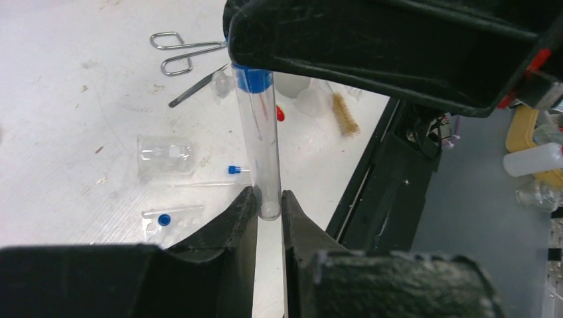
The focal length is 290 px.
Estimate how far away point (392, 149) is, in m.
0.581
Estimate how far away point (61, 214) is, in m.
0.352
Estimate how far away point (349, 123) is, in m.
0.532
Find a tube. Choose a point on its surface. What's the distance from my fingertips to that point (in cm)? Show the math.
Where the fingertips would meet: at (270, 195), depth ≈ 14.9 cm
Tube: at (253, 79), depth ≈ 8.4 cm
Ahead = object depth − fingertip depth = 8.4 − 14.9 = -6.5 cm
Right of the fingertips ≈ -0.3 cm
Down from the fingertips ≈ -4.1 cm
Total distance = √(ahead² + right² + down²) = √((-6.5)² + (-0.3)² + (-4.1)²) = 7.7 cm
